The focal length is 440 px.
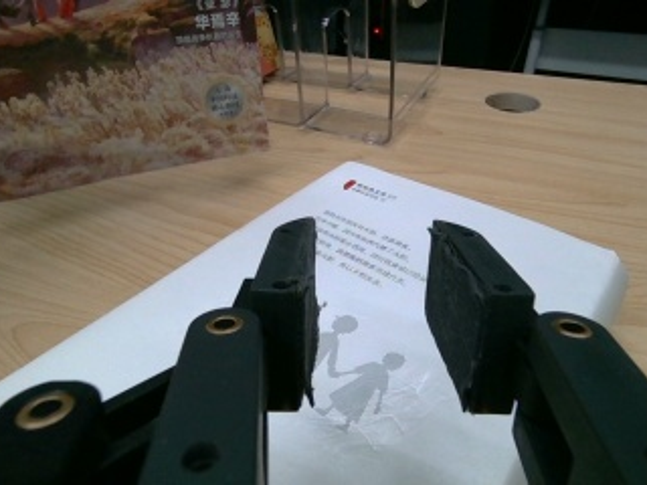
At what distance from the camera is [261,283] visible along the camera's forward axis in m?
0.076

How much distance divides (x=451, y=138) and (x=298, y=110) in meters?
0.145

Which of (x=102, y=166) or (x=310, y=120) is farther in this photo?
(x=310, y=120)

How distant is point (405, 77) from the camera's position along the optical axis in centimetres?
34.2

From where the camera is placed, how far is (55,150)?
10.80 inches

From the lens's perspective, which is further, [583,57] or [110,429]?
[583,57]

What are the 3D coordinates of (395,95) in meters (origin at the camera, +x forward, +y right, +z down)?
(0.329, 0.054, -0.111)

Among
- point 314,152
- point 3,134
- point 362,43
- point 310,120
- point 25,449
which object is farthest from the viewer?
point 362,43

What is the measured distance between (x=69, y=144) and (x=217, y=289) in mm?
169

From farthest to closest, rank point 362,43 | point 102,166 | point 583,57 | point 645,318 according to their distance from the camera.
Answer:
point 583,57 > point 362,43 > point 102,166 > point 645,318

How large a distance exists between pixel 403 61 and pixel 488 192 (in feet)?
0.391

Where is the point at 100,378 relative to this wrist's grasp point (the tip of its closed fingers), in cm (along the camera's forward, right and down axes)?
(3.8, -8.7, 4.0)

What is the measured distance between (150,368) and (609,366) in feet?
0.451

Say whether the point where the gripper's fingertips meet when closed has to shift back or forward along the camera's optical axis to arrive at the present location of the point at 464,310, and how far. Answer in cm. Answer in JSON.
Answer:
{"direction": "back", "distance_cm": 3.1}

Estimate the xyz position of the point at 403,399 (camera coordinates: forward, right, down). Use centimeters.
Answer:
(13.5, 2.5, 4.8)

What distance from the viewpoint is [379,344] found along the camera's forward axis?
0.496 ft

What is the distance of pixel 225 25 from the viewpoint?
0.269 metres

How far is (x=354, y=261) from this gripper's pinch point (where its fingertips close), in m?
0.073

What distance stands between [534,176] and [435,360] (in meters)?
0.210

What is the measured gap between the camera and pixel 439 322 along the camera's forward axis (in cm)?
9.6

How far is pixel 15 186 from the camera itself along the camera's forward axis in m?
0.276

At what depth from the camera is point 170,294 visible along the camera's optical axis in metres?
0.180

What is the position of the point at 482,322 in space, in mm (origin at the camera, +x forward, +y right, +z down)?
(74, 27, 14)

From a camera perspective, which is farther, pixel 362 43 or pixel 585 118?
pixel 362 43

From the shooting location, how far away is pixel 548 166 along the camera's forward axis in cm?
31.2

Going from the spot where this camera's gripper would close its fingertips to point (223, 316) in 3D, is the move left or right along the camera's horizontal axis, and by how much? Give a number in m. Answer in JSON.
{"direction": "left", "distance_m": 0.029}

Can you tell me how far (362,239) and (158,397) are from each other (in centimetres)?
13.7
